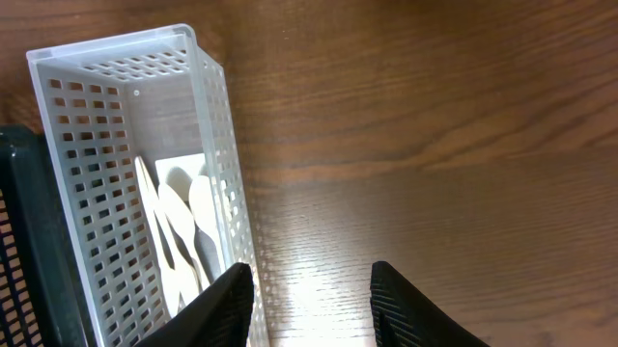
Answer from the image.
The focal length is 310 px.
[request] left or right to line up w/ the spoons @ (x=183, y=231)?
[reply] Left, that's it.
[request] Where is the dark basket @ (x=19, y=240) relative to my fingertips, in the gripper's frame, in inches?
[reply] You'd move 11.5 inches left, 4.9 inches down and 7.3 inches forward.
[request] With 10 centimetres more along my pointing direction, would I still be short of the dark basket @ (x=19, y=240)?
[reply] yes
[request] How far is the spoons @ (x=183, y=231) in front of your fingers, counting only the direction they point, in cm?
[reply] 18.6 centimetres from the fingertips.
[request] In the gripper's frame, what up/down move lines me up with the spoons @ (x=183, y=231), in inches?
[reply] In the end effector's frame, the vertical correction needed to align with the spoons @ (x=183, y=231) is 4.4 inches down.
